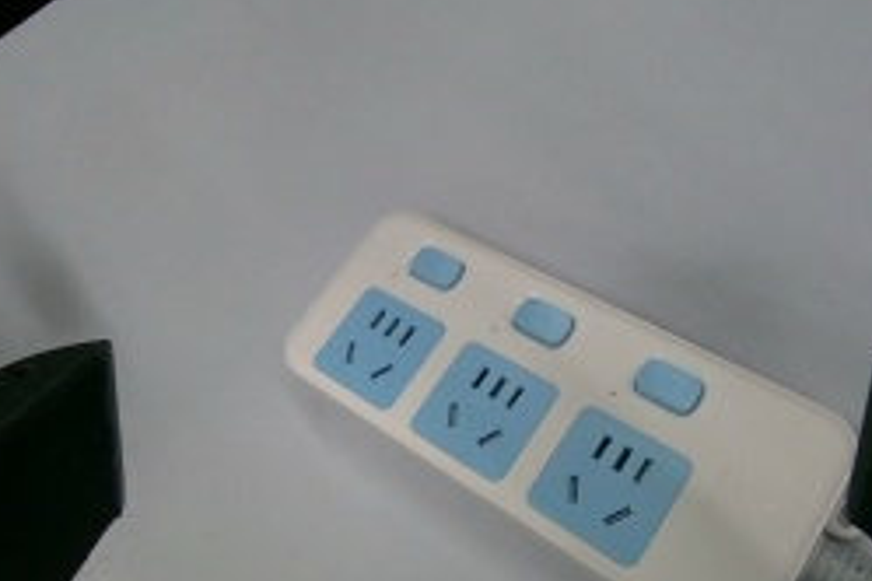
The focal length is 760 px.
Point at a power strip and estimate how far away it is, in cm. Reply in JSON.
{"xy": [646, 453], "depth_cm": 20.8}
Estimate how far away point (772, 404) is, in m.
0.204
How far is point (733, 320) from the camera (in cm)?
24.8
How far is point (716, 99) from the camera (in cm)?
28.8
